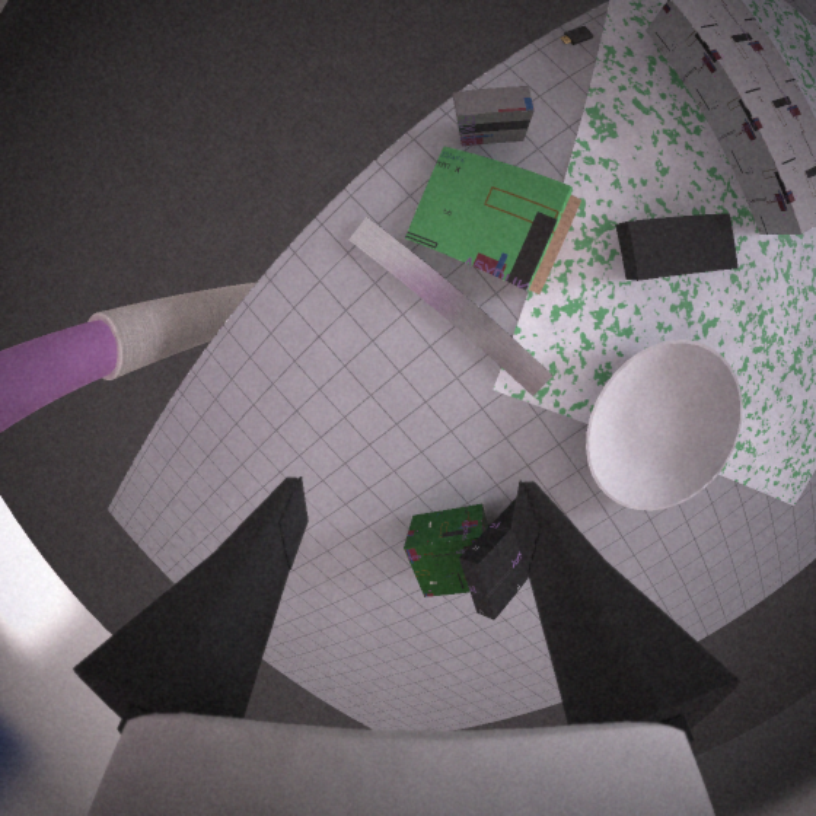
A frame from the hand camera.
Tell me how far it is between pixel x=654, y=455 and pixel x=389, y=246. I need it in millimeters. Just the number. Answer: 315
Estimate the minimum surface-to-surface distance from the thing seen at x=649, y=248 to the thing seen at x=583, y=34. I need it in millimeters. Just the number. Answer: 174
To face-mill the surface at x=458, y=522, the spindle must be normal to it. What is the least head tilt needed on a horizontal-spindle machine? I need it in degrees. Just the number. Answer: 0
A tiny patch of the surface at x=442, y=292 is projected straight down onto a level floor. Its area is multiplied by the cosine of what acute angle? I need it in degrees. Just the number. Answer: 1
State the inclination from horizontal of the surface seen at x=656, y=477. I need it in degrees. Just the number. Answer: 33
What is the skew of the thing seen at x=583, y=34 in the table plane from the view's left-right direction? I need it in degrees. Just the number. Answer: 32
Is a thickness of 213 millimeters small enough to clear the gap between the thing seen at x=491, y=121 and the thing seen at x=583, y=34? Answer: No
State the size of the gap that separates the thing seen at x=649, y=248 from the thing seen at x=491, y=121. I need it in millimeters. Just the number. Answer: 102
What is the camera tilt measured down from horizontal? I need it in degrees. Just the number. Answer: 67
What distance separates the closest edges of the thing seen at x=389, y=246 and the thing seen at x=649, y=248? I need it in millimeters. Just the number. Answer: 107
